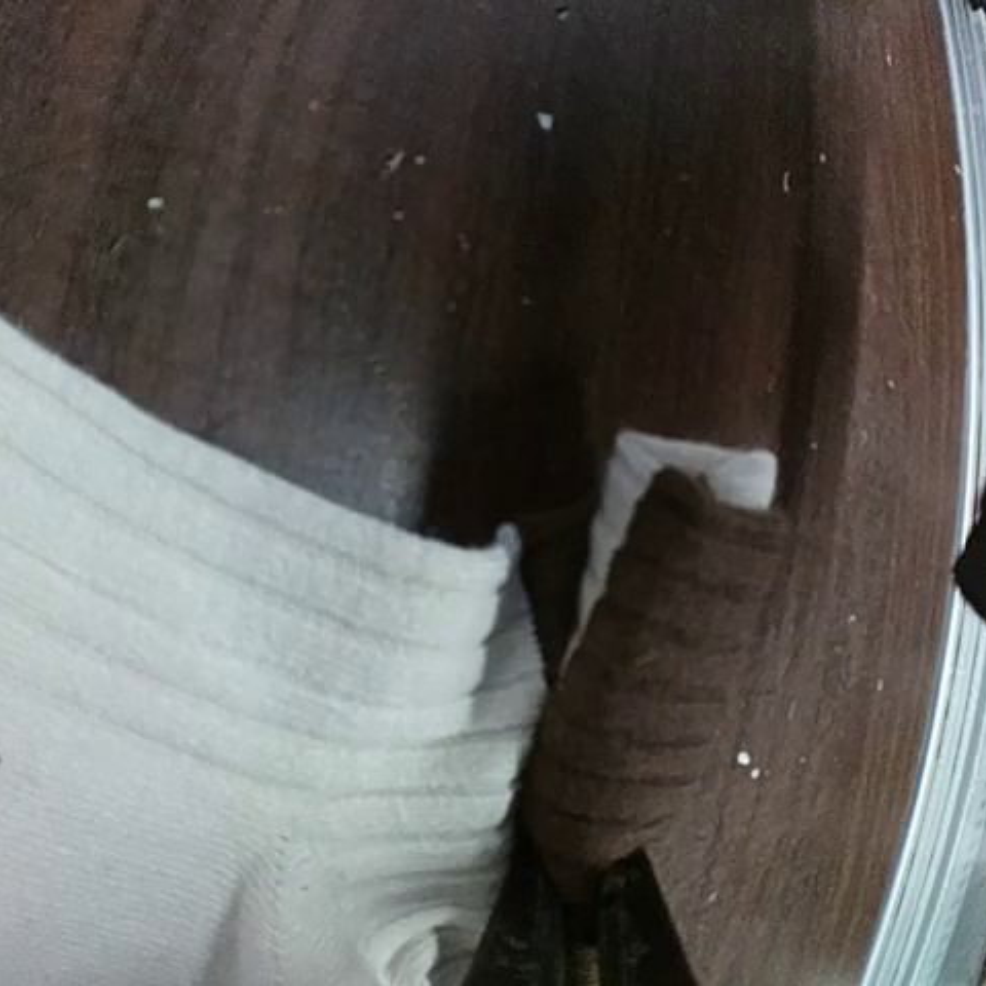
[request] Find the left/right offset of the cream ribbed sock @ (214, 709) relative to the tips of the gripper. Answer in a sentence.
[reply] The arm's lateral step to align the jaws with the cream ribbed sock @ (214, 709) is 38 millimeters left.
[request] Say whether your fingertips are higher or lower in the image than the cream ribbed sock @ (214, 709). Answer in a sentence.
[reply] The fingertips are lower in the image.
